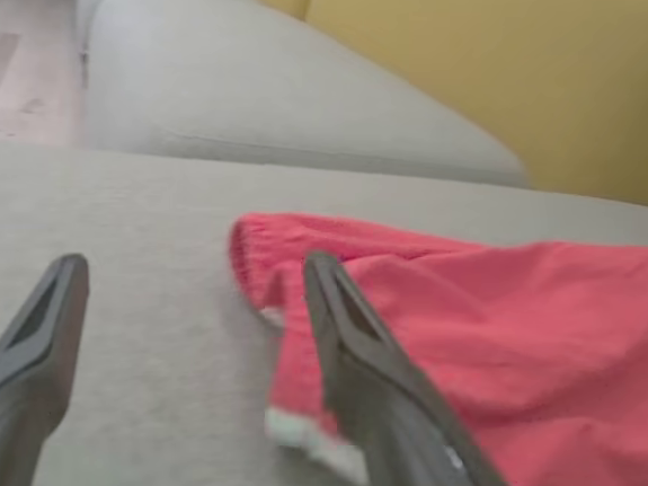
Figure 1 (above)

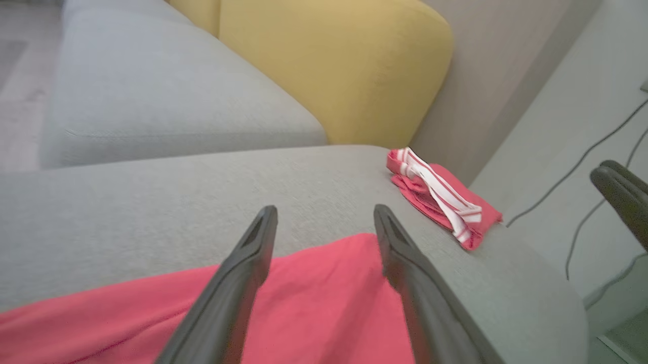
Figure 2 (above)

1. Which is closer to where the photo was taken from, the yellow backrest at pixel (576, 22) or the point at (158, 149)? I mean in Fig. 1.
That would be the point at (158, 149).
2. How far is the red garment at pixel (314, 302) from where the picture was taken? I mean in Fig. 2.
Around 15.7 cm.
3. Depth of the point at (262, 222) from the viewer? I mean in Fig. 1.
Maybe 25.2 cm.
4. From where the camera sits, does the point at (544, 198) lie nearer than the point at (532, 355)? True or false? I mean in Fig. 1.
False.
